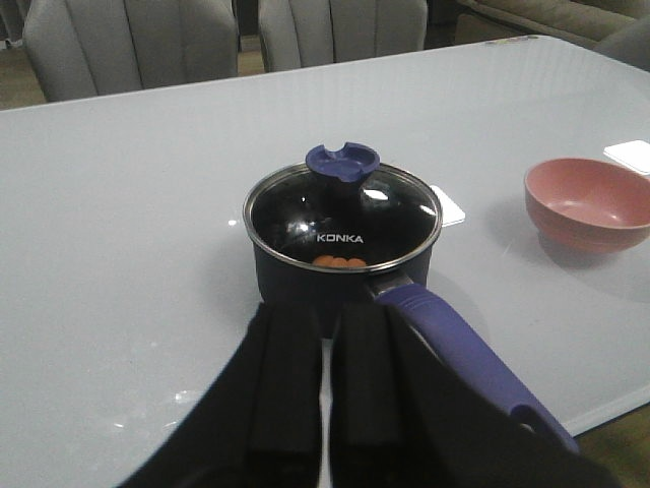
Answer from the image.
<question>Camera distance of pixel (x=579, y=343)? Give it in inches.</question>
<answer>Roughly 16.6 in.</answer>
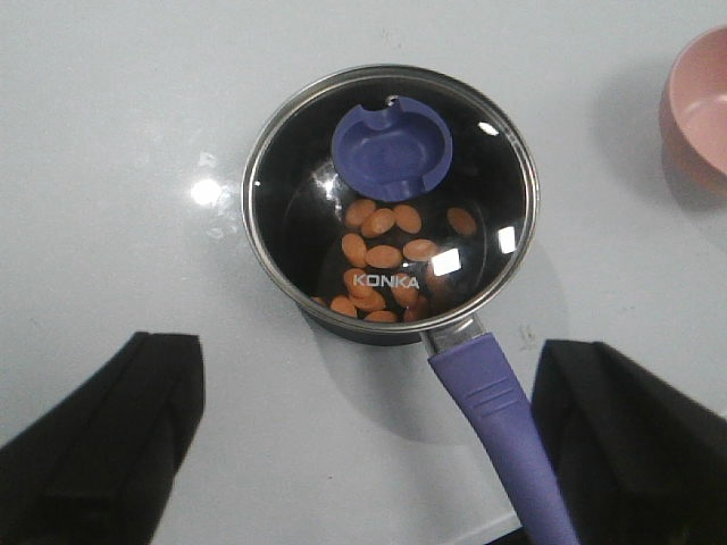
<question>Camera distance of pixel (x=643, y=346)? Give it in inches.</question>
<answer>Roughly 14.8 in.</answer>
